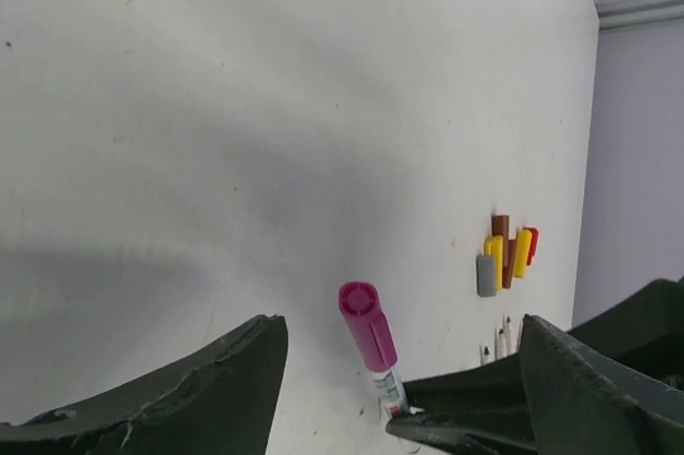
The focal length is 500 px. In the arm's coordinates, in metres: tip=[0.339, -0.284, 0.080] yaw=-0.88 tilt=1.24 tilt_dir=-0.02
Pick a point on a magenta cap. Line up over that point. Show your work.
Magenta cap: at (358, 300)
Going straight down, the gripper lands at: (382, 324)
Offset right in the picture ≈ -0.009 m
Offset up in the picture ≈ 0.009 m
Picture right, in the arm's axes = (cos(yaw), sin(yaw)) = (cos(-0.88), sin(-0.88)) = (0.637, -0.771)
Picture up, in the arm's axes = (-sin(yaw), cos(yaw)) = (0.771, 0.637)
Move = offset right × picture right + offset up × picture up = -0.009 × (0.637, -0.771) + 0.009 × (0.771, 0.637) = (0.001, 0.013) m
New position = tip + move = (0.339, -0.284) + (0.001, 0.013) = (0.340, -0.271) m
Length of the move = √(0.001² + 0.013²) = 0.013 m
Lined up before moving (within 0.02 m)? 0.013 < 0.02, so yes
